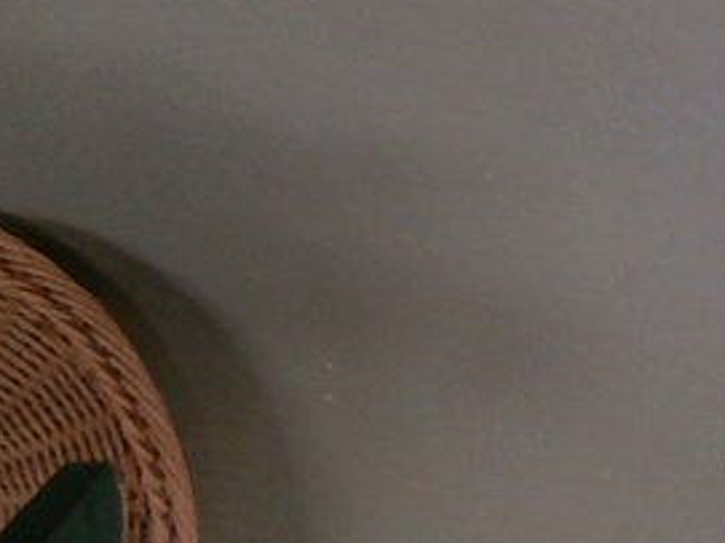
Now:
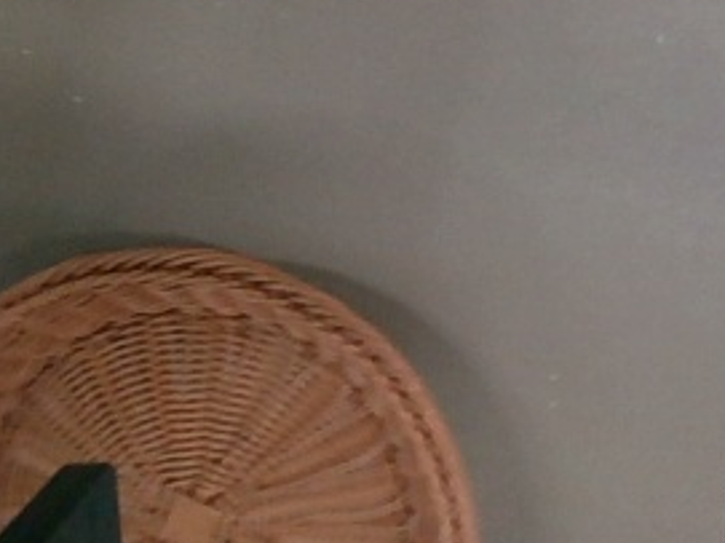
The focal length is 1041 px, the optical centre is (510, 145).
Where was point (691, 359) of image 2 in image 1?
[491, 352]
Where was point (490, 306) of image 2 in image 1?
[259, 278]
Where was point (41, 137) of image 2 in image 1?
out of view
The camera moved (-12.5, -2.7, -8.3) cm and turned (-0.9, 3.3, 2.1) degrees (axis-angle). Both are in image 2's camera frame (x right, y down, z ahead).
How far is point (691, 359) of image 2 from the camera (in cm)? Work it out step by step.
Match in image 1: (491, 352)
Lens distortion: small
With the camera's turn undone = (491, 352) rotated by (0.9, -3.3, -2.1) degrees = (438, 337)
Disparity in x = 438 - 691 = -253 px
Pixels from centre = 438 - 510 = -72 px
Depth = (focal length * move right - pixels from centre * move ahead) / disparity = (1041 * (-12.5) - (-72) * (-8.3)) / (-253) = (-13012.5 - 597.6) / (-253) = -13610.1 / (-253) = 53.8 cm
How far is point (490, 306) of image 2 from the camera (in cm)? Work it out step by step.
Match in image 1: (259, 278)
Lens distortion: small
With the camera's turn undone = (259, 278) rotated by (0.9, -3.3, -2.1) degrees = (200, 274)
Disparity in x = 200 - 490 = -290 px
Pixels from centre = 200 - 510 = -310 px
Depth = (focal length * move right - pixels from centre * move ahead) / disparity = (1041 * (-12.5) - (-310) * (-8.3)) / (-290) = (-13012.5 - 2573) / (-290) = -15585.5 / (-290) = 53.7 cm
